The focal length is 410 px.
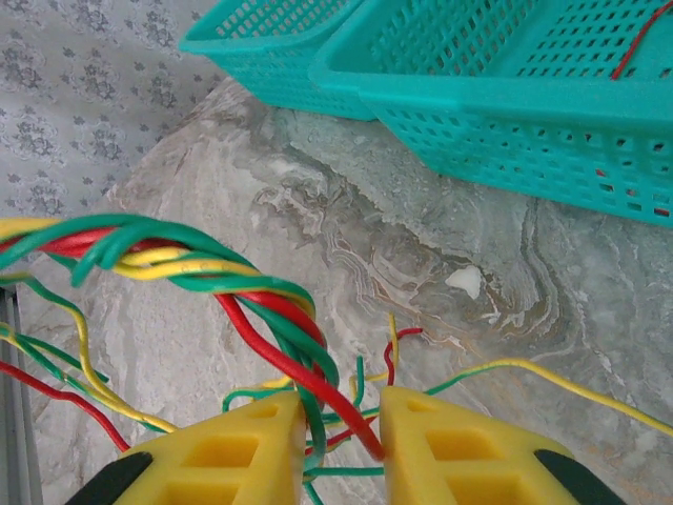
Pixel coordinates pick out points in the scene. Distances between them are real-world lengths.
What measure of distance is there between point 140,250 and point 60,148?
62.8 centimetres

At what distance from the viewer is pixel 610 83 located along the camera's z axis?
0.125m

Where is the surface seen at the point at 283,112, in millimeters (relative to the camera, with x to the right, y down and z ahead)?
(-61, -157, 458)

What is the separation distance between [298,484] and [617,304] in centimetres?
17.3

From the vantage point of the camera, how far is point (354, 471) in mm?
193

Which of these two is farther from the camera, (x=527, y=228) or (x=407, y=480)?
(x=527, y=228)

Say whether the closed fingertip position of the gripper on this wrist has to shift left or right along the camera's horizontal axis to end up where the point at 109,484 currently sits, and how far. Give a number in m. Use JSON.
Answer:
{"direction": "left", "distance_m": 0.033}

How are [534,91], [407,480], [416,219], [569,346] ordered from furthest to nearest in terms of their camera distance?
[416,219]
[569,346]
[534,91]
[407,480]

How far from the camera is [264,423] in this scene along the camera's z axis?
7.4 centimetres

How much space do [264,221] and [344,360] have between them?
162 mm

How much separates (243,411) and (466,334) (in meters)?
0.159

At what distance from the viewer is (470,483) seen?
59mm

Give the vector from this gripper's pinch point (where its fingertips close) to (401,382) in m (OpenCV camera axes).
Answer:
(0.032, 0.032, 0.121)

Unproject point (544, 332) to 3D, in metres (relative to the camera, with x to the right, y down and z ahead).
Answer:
(0.098, 0.038, 0.195)

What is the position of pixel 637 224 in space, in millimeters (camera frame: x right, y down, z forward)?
(150, -14, 204)

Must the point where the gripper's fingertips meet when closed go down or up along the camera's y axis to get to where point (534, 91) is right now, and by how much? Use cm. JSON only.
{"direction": "up", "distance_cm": 9.1}

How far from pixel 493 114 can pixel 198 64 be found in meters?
0.615

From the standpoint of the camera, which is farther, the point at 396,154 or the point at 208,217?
the point at 208,217

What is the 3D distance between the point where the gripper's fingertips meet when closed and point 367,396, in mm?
133

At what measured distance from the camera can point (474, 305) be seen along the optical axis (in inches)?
8.65

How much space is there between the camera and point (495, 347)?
20.2 centimetres

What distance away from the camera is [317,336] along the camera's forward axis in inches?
3.31

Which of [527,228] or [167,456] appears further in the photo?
[527,228]

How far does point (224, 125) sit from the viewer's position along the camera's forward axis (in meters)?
0.514

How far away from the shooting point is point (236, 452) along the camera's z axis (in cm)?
7.3

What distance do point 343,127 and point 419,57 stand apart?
0.122m

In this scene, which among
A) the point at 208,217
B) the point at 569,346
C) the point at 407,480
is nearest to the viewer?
the point at 407,480
